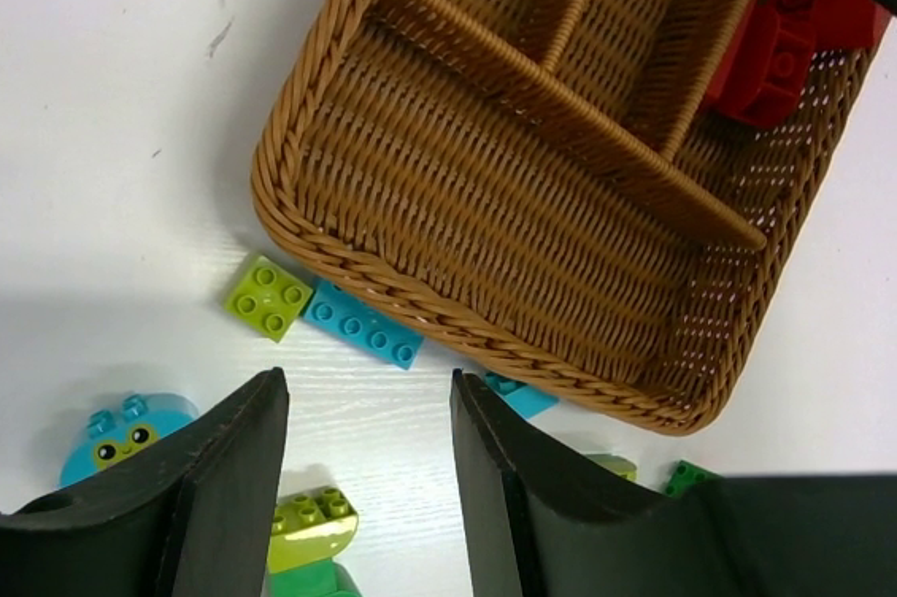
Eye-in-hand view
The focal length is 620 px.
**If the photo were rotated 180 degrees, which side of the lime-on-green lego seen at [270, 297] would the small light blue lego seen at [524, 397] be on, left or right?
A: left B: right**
A

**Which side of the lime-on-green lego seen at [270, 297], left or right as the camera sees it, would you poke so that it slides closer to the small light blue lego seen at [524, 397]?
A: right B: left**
B

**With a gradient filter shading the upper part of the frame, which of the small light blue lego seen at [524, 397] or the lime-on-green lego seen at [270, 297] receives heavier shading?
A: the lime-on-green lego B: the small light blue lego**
A

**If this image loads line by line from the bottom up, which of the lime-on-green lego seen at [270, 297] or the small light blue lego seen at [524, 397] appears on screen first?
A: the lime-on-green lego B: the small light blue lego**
B

